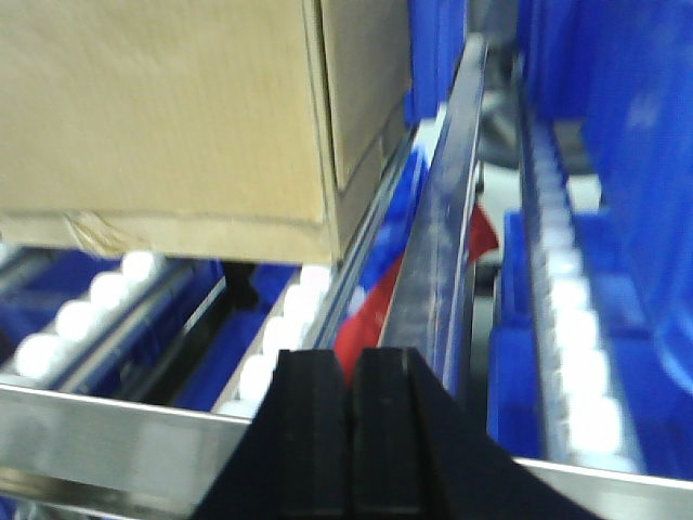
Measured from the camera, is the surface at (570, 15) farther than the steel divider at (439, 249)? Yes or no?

Yes

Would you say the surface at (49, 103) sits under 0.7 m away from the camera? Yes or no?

Yes

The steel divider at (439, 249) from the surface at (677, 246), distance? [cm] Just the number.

13

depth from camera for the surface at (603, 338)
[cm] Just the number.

31

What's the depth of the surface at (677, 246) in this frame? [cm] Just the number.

27

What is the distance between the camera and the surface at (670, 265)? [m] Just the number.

0.27

